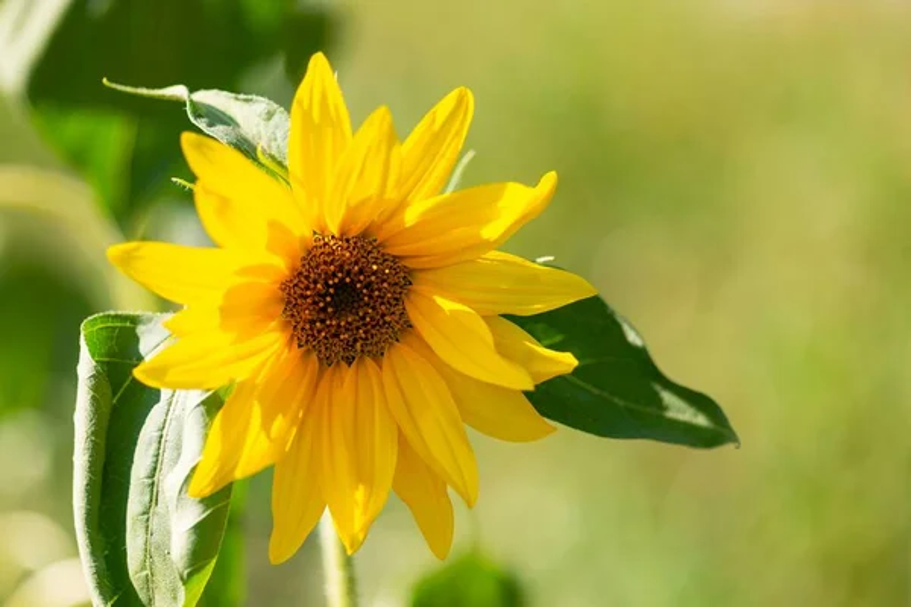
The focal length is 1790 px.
**Question:** How wide is the yellow sunflower @ (354, 314) where the fingers would close on it?
(A) 9 in (B) 4 in
**Answer:** (B) 4 in

**Question:** Is the breadth of the flower disc florets @ (346, 299) smaller than 0.57 in?
(A) Yes (B) No
**Answer:** (B) No

